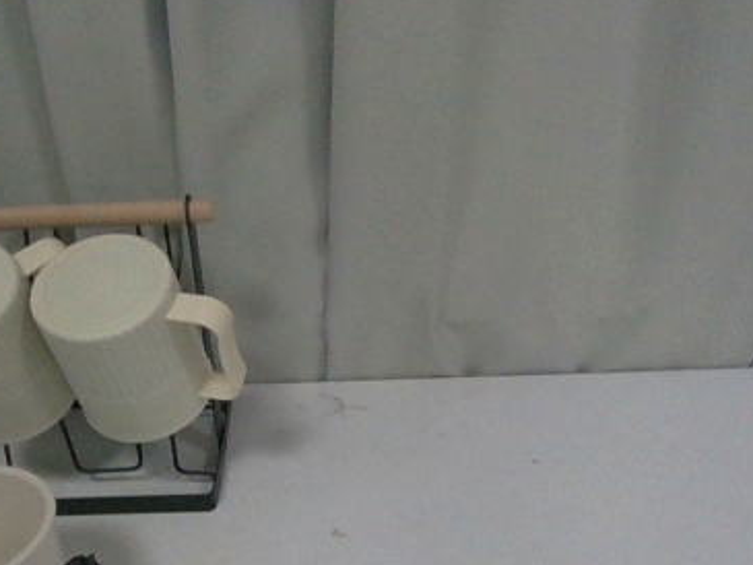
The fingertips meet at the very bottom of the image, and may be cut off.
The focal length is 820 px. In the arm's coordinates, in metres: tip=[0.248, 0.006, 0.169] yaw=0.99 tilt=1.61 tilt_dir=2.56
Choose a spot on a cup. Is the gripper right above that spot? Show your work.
Cup: pixel (120, 326)
Where the gripper would land: below the image
Offset right in the image ≈ -0.118 m
Offset up in the image ≈ 0.295 m
Image right, in the arm's axes = (cos(yaw), sin(yaw)) = (cos(0.99), sin(0.99)) = (0.549, 0.836)
Image up, in the arm's axes = (-sin(yaw), cos(yaw)) = (-0.836, 0.549)
Move = offset right · image right + offset up · image up = -0.118 · (0.549, 0.836) + 0.295 · (-0.836, 0.549) = (-0.311, 0.063) m
Target = tip + move = (0.248, 0.006) + (-0.311, 0.063) = (-0.063, 0.069) m
Distance to move = √((-0.311)² + 0.063²) = 0.317 m
Lined up (within 0.02 m)? 0.317 ≥ 0.02, so no
